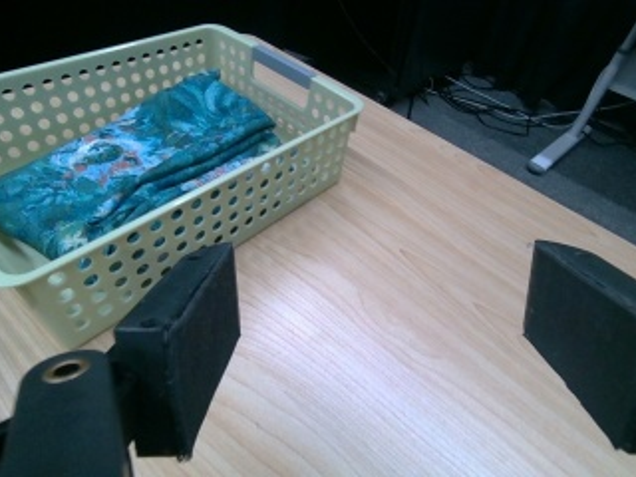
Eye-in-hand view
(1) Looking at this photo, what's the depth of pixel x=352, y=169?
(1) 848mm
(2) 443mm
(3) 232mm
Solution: 2
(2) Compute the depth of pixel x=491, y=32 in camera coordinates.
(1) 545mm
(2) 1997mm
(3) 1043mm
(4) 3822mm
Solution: 2
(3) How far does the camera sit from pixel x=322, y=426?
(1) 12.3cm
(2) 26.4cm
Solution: 2
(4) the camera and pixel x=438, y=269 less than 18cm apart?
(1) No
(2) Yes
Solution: 1
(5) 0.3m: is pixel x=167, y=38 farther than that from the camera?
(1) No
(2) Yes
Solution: 2
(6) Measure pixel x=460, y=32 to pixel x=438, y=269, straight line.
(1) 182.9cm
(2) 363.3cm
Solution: 1
